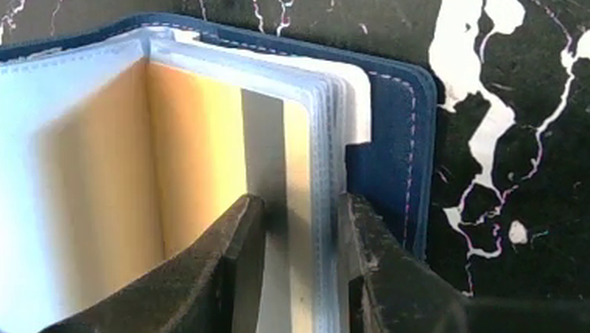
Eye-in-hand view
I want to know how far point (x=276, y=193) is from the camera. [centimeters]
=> Approx. 14.9 centimeters
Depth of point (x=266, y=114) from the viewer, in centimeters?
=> Approx. 14.3 centimeters
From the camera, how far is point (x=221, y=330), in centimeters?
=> Approx. 10.7 centimeters
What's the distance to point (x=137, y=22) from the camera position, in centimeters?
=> Approx. 17.0 centimeters
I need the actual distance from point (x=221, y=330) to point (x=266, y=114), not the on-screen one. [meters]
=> Approx. 0.051 meters
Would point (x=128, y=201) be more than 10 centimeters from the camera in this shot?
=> Yes
